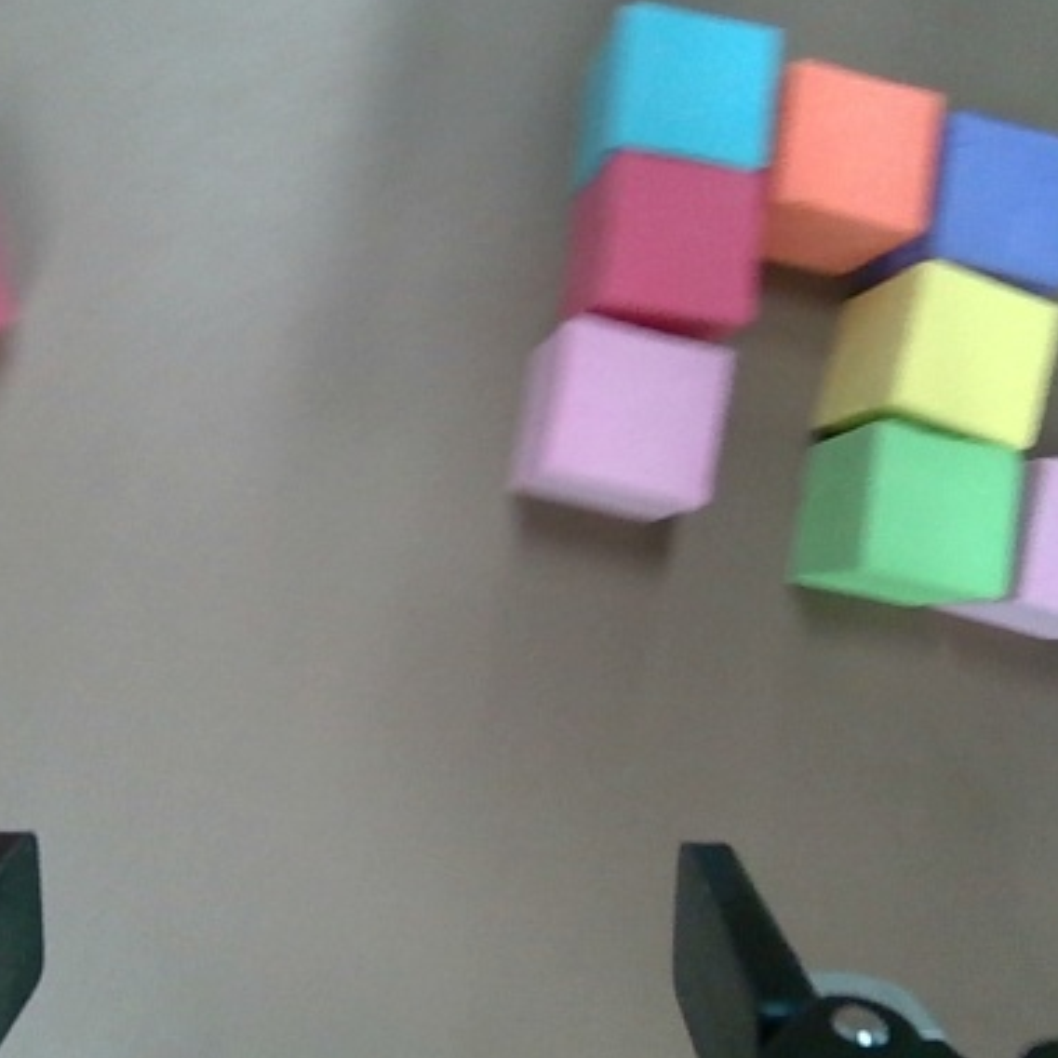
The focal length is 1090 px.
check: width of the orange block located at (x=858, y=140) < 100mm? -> yes
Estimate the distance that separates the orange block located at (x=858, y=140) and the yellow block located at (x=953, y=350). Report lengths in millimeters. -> approx. 90mm
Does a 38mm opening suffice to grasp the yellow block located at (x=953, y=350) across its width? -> no
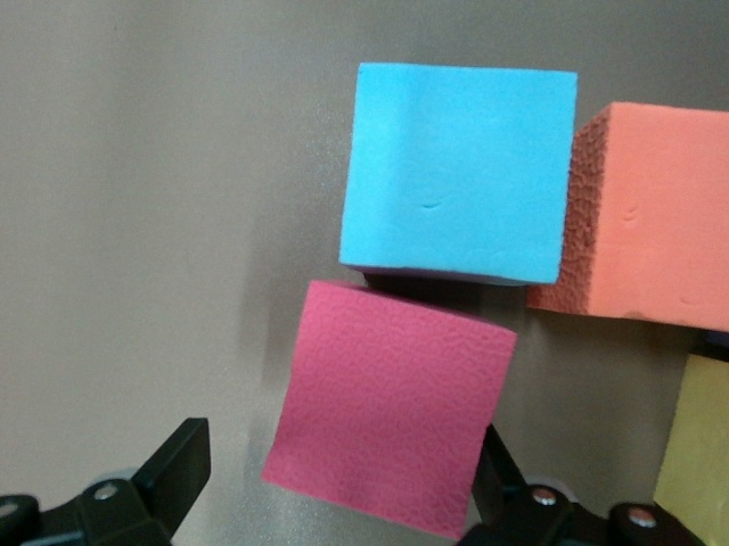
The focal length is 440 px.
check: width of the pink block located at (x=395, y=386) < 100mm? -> yes
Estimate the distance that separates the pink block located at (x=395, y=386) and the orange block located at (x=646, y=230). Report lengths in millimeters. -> approx. 80mm
